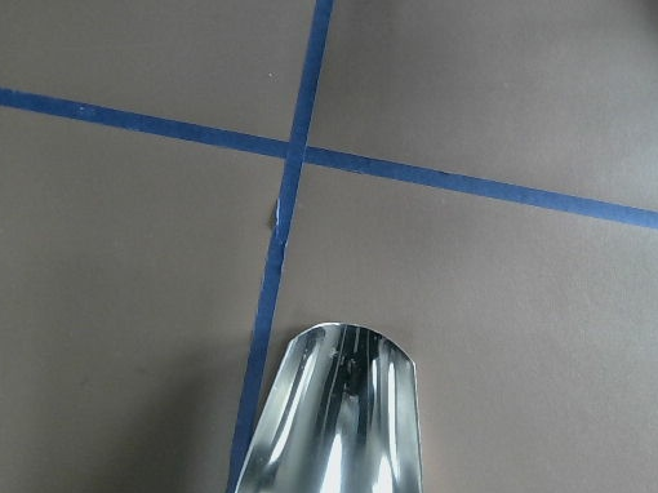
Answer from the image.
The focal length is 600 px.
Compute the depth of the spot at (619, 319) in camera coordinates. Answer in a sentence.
The distance between the lens and the spot at (619, 319) is 35.5 centimeters.
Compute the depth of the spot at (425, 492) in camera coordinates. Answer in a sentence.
The distance between the lens and the spot at (425, 492) is 34.5 centimeters.
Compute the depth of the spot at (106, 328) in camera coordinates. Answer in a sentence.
The distance between the lens and the spot at (106, 328) is 34.0 centimeters.
